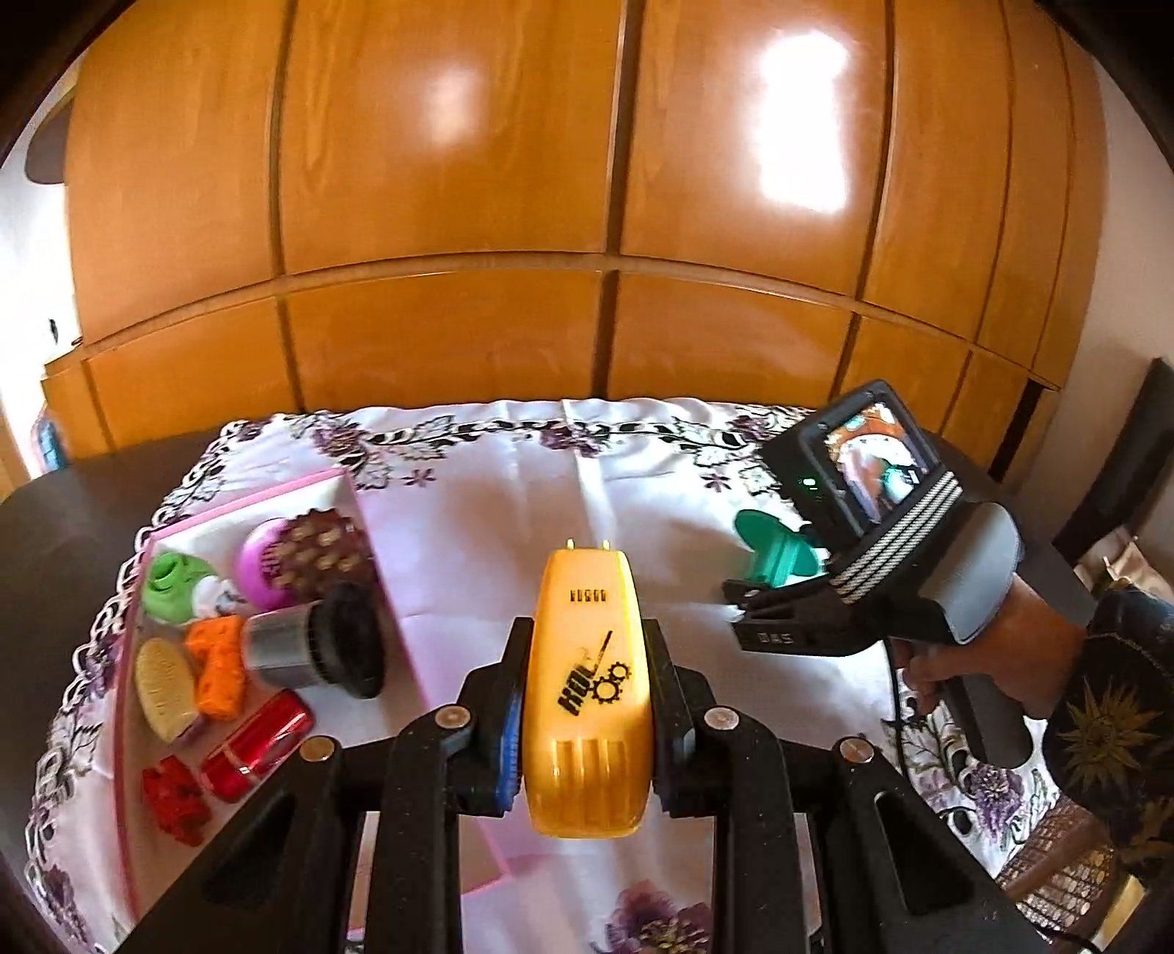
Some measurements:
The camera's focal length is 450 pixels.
How wide does the yellow toy located at 588,710 measure?
Answer:
2.4 cm.
What's the camera depth reading for the yellow toy located at 588,710?
Answer:
8.1 cm.
what is distance of the white floral cloth located at 470,494 to the camera
Answer:
33.6 cm.
